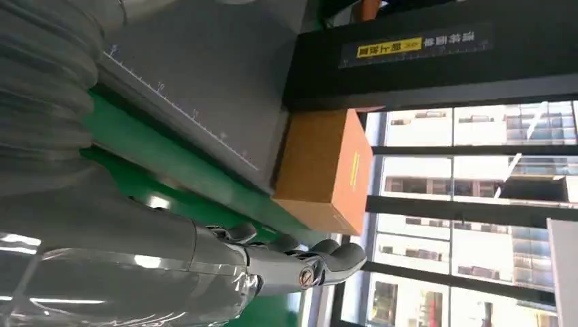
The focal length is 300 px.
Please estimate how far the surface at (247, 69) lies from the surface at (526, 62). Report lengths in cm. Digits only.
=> 34.7
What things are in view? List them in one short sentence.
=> There is a grey robotic hand, a cardboard box, a dark surface with ruler-like markings, a green floor, and windows facing a building.
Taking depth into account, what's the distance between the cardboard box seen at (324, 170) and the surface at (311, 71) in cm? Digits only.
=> 16.8
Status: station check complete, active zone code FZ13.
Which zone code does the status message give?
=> Zone code FZ13
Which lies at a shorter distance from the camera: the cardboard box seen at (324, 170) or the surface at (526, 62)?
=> surface at (526, 62)
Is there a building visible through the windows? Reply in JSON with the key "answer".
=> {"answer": "yes"}
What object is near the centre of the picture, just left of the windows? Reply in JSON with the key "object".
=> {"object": "cardboard box"}
